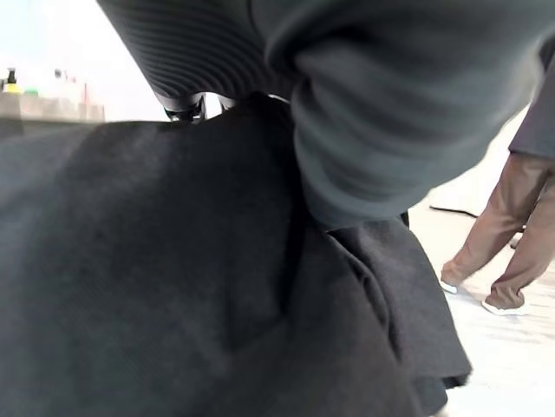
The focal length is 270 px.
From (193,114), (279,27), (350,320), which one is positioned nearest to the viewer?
(279,27)

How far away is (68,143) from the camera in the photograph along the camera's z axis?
83mm

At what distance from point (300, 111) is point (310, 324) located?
57 mm

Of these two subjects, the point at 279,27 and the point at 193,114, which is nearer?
the point at 279,27

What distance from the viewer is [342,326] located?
0.249 ft

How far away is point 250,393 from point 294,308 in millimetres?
24

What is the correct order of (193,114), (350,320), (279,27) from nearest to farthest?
(279,27) → (350,320) → (193,114)

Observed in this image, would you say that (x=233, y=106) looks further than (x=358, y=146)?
Yes

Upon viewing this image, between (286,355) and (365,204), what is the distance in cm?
4.7

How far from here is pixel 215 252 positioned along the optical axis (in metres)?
0.081

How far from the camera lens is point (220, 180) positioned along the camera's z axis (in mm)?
86

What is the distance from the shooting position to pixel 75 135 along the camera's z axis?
0.084 metres

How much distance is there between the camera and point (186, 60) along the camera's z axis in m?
0.074

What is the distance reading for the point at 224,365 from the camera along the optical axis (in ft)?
0.238

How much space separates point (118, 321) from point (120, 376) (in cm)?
1.3

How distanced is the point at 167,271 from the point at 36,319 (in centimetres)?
3.3

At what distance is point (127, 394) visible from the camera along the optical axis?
0.216 ft

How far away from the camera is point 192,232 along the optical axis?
0.267 ft

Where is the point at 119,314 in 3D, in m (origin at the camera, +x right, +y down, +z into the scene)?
(-0.043, 0.024, 0.071)

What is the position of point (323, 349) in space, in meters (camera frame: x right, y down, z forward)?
(0.010, 0.034, 0.073)

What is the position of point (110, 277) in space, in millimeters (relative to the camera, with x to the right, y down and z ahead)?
(-47, 15, 74)

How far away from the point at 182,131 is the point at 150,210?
0.028 metres
